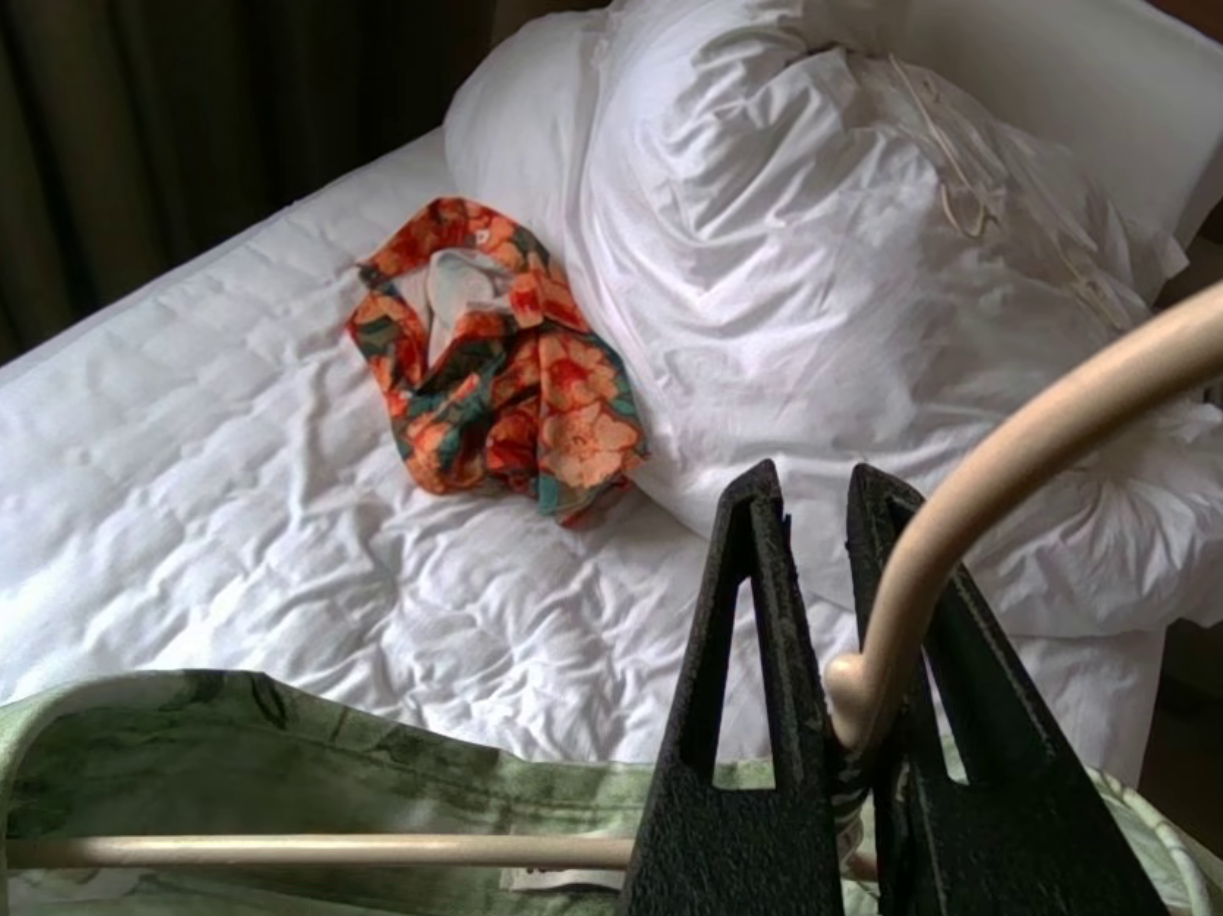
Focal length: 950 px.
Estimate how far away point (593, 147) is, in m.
1.031
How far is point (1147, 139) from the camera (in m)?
1.193
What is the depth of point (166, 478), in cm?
86.4
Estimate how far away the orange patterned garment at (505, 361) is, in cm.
97.6
